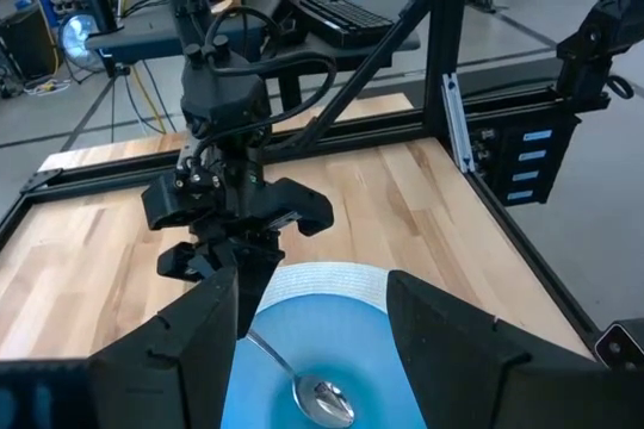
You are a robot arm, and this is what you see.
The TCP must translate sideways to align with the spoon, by 25 mm to the right.
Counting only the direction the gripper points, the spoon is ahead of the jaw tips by 186 mm.
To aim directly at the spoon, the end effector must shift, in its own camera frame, down.
